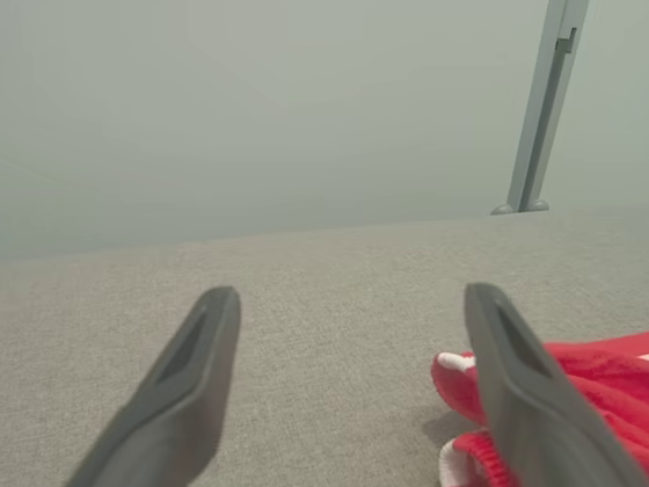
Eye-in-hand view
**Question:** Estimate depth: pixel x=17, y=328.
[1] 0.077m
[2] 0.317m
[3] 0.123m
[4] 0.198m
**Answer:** 2

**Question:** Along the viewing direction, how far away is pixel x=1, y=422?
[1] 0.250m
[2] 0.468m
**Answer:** 1

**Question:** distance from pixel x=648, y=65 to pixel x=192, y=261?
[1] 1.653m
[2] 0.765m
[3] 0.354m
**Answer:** 2

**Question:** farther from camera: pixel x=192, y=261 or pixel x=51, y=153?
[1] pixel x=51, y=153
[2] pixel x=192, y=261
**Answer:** 1

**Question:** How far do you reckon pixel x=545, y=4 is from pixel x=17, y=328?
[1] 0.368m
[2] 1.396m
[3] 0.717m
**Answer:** 3

